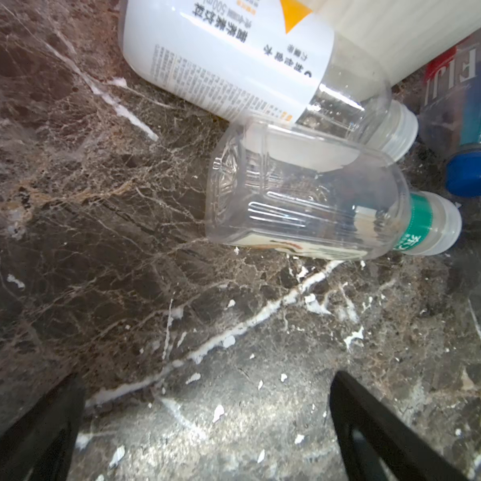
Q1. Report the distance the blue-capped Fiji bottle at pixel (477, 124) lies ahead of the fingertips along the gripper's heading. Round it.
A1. ~0.15 metres

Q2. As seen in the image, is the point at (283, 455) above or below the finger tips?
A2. below

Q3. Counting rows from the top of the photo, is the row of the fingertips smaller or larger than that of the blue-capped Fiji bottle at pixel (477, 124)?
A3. larger

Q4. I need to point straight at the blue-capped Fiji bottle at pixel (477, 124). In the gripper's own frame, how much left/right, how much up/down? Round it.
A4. right: 0.21 metres and up: 0.06 metres

